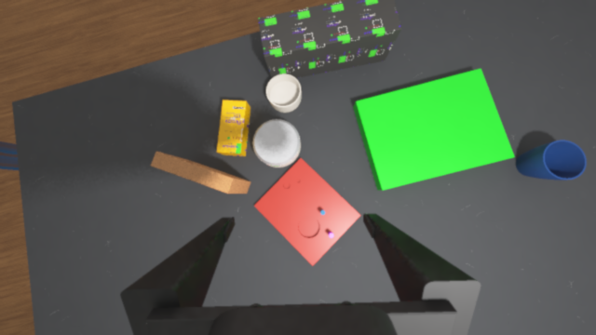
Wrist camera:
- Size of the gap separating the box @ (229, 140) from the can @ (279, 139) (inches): 0.8
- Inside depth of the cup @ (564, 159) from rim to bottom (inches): 2.2
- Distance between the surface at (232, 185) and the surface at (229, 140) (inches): 4.2
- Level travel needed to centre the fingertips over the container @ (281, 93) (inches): 8.4
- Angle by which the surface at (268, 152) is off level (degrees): 0
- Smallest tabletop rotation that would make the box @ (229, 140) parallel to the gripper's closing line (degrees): 84
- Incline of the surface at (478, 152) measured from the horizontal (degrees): 0
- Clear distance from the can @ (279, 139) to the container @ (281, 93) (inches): 0.9
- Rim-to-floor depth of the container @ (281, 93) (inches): 0.9
